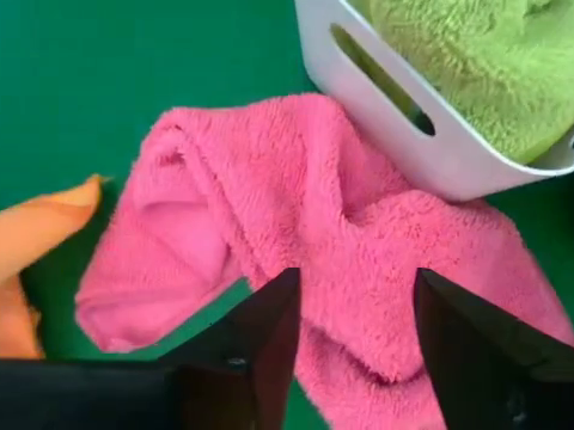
- camera depth of the fluffy pink towel located at <319, 275>: 15.2cm
- the spot at pixel <532, 155>/the spot at pixel <409, 128> farther from lens: The spot at pixel <409, 128>
- lens-to-spot at pixel <422, 332> distance: 9.3cm
- depth offset the spot at pixel <284, 190> relative to the spot at pixel <190, 349>: 10.4cm
- estimated depth of the spot at pixel <166, 136>: 16.8cm
